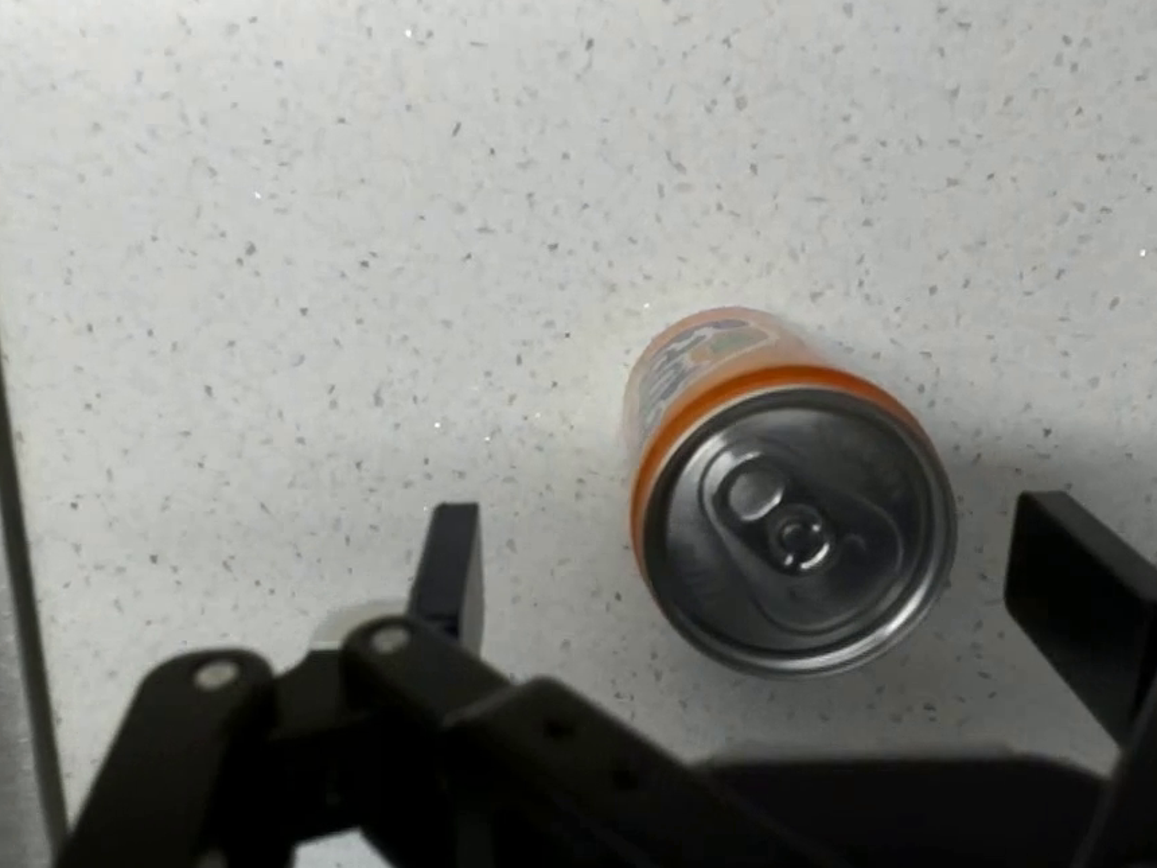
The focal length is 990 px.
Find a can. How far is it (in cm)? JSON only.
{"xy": [789, 485], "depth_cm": 16.7}
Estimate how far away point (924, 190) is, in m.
0.256
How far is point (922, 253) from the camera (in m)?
0.259
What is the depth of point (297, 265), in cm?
26.8
